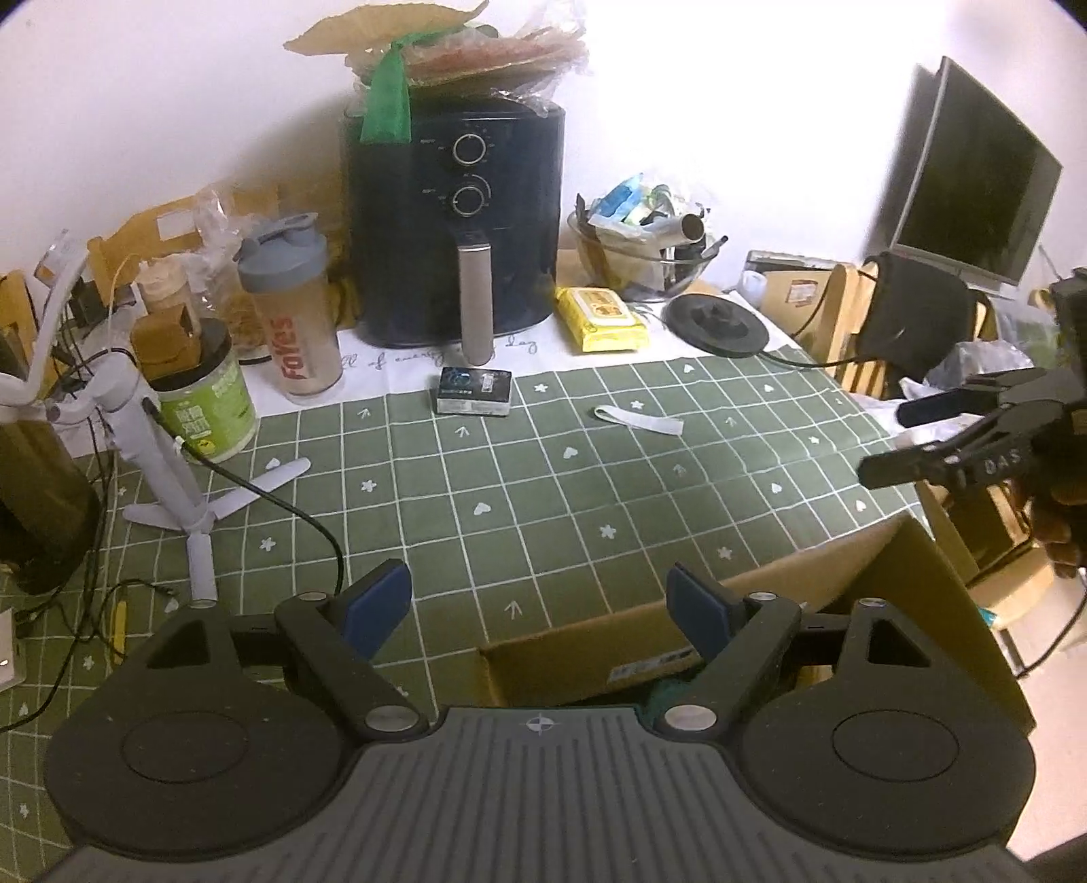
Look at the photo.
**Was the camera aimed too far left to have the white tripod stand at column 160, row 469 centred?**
No

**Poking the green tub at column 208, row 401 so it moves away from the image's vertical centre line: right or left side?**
Right

